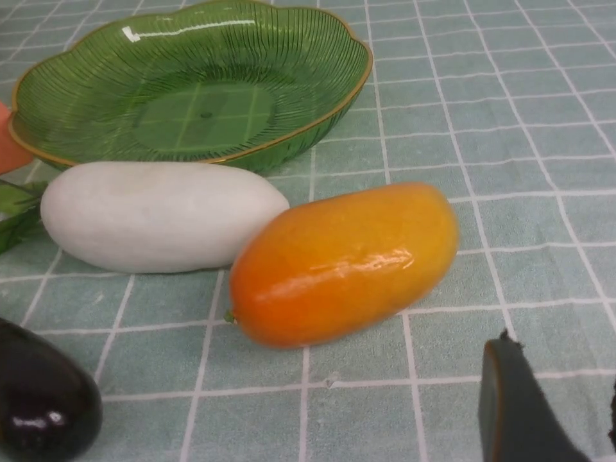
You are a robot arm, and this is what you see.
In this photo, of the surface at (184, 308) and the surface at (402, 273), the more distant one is the surface at (184, 308).
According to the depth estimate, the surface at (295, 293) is 23.6 cm from the camera.
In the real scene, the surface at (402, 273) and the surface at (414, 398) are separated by 5.5 cm, point to point.
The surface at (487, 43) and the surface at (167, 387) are 39.7 cm apart.
